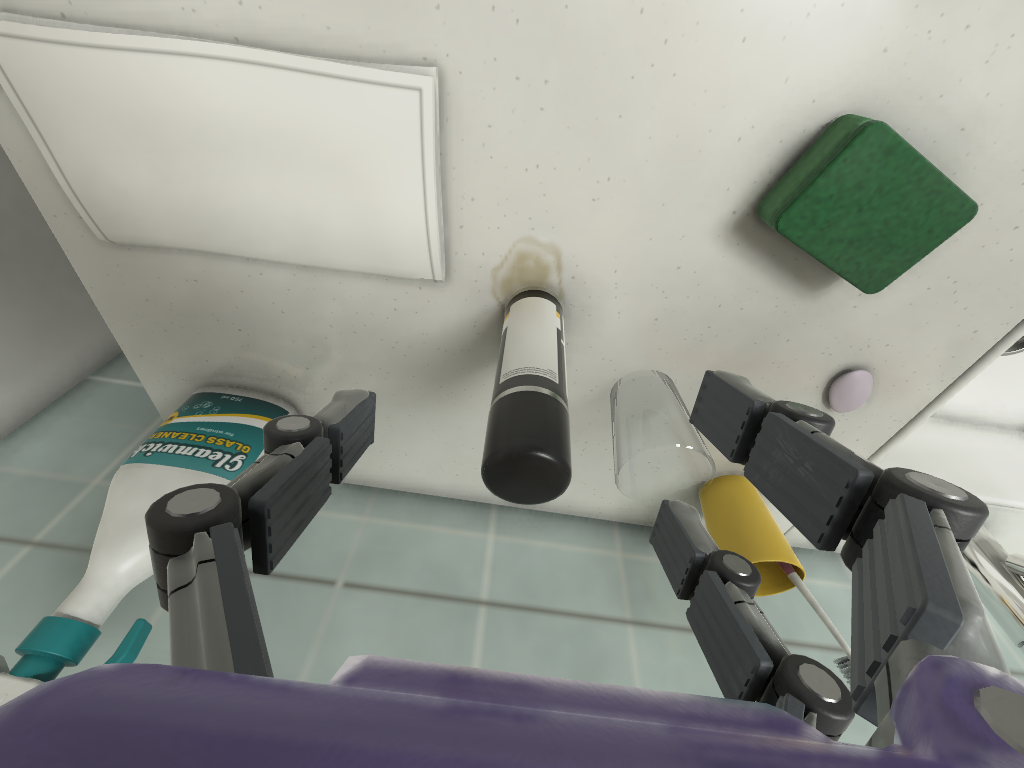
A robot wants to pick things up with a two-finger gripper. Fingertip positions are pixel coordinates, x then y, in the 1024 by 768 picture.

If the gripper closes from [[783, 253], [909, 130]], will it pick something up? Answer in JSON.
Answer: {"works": true}

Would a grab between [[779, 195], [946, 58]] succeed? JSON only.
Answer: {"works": false, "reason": "finger_hits_object"}

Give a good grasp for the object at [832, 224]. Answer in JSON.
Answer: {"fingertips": [[789, 263], [925, 135]]}

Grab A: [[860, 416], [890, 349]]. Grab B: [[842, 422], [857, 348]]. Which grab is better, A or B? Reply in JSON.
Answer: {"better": "B", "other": "slips"}

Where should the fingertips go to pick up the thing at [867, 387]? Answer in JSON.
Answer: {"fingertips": [[813, 393], [881, 384]]}

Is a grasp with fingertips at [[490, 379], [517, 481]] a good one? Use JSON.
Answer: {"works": true}

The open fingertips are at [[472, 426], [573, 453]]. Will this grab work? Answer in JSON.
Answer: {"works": true}

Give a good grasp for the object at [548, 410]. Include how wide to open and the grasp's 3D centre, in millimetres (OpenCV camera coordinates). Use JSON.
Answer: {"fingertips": [[468, 430], [587, 437]], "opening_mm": 66, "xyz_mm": [8, 27, 224]}

